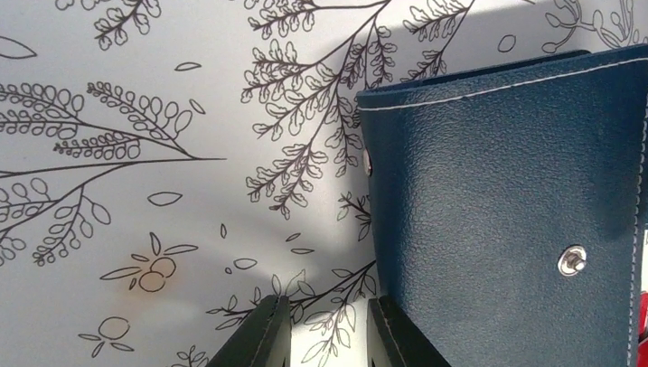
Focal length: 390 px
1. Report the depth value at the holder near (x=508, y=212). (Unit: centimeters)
9 centimeters
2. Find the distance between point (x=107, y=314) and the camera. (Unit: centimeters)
8 centimeters
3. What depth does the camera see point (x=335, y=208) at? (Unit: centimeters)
10 centimeters
